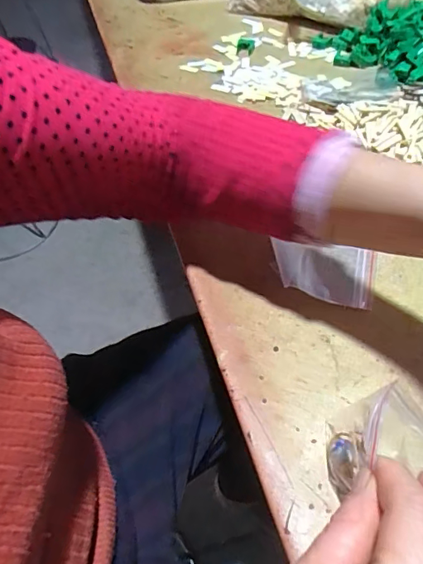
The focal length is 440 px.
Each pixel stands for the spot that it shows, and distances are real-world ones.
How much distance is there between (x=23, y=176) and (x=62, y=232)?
1.167 metres

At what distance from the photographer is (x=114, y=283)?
4.326 feet

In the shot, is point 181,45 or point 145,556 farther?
point 181,45

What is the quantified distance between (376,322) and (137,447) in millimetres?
252

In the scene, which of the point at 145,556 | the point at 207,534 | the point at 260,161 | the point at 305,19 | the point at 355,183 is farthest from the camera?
the point at 207,534

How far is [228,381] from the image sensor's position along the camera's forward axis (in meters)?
0.334

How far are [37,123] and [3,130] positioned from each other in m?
0.019

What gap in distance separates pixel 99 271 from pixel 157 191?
1.047 m

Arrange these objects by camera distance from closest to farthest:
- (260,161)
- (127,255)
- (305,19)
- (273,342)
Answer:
1. (260,161)
2. (273,342)
3. (305,19)
4. (127,255)

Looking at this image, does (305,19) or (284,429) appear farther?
(305,19)

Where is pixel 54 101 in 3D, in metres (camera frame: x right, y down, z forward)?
(-0.086, -0.100, 0.253)

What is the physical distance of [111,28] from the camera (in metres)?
0.743

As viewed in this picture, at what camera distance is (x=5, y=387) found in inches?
10.49

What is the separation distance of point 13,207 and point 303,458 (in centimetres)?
24.7

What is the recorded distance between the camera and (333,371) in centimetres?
33.1

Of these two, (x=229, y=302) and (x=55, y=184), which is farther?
(x=229, y=302)

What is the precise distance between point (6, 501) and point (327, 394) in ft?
0.692

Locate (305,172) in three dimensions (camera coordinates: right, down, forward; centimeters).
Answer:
(6.0, -6.9, 27.3)

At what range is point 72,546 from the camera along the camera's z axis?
1.094 feet

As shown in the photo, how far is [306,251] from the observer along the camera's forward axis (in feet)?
1.323

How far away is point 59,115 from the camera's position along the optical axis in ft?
0.835

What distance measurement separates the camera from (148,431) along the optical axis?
43.6 cm

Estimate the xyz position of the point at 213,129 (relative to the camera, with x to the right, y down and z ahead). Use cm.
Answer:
(0.2, -10.8, 31.4)
